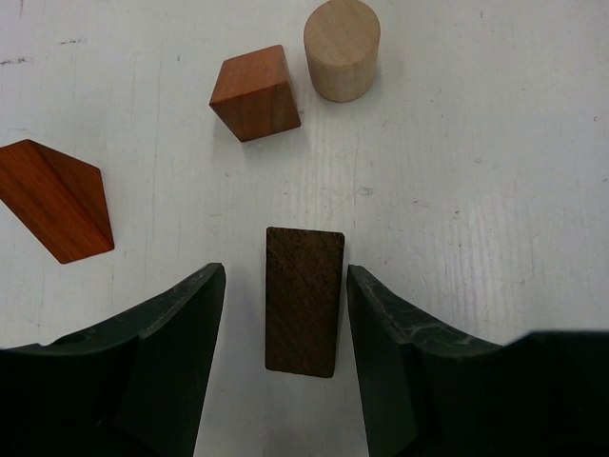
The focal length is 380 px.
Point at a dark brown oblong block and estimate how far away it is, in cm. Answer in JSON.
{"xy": [303, 257], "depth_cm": 14.3}
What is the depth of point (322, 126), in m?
0.170
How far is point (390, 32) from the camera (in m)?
0.170
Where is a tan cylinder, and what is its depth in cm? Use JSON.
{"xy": [343, 28], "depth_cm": 14.2}
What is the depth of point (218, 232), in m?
0.172
